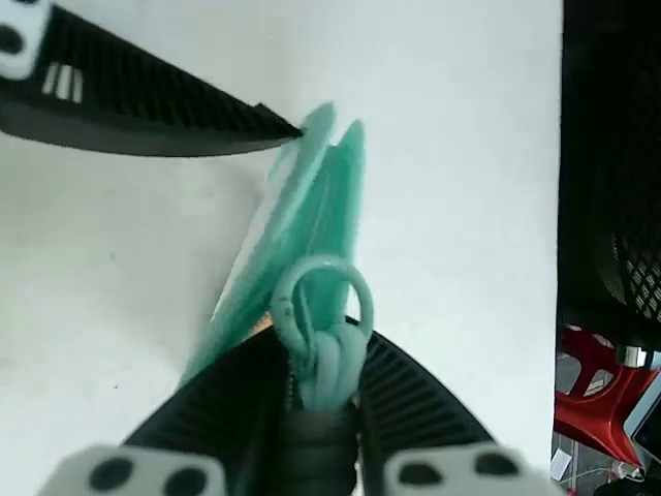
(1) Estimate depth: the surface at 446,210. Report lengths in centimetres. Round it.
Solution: around 38 cm
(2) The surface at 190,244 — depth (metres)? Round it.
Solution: around 0.30 m
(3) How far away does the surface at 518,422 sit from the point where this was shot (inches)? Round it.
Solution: around 18 in
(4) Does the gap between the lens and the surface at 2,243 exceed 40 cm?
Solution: no
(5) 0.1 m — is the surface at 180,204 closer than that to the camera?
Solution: no
